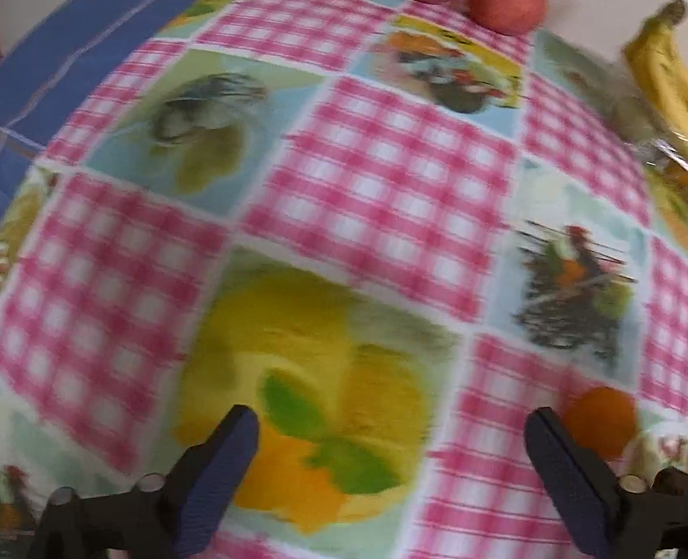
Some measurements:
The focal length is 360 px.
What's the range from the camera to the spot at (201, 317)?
Approx. 0.149m

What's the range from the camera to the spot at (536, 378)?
Approx. 0.156m

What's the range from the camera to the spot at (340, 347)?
Approx. 0.152m

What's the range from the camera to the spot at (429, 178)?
Approx. 0.186m

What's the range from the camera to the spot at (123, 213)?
Approx. 0.161m

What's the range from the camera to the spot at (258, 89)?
Approx. 0.197m

